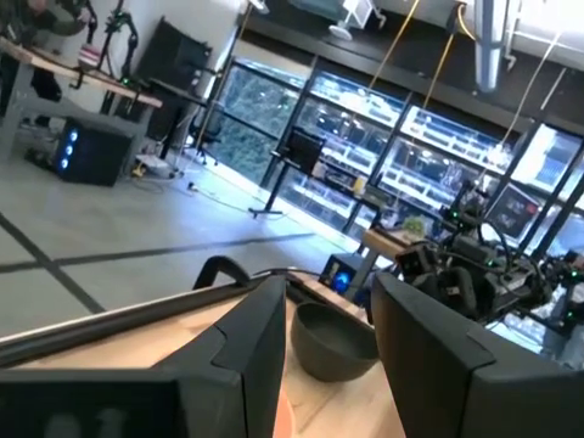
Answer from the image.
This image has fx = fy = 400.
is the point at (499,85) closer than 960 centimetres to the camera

yes

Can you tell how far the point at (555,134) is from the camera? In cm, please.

Around 441.9 centimetres.

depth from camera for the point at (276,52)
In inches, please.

216.5 inches, roughly.

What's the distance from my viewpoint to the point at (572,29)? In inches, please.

The point at (572,29) sits about 158.2 inches away.

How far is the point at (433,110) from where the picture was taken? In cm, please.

480.5 centimetres.

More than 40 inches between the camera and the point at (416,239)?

yes

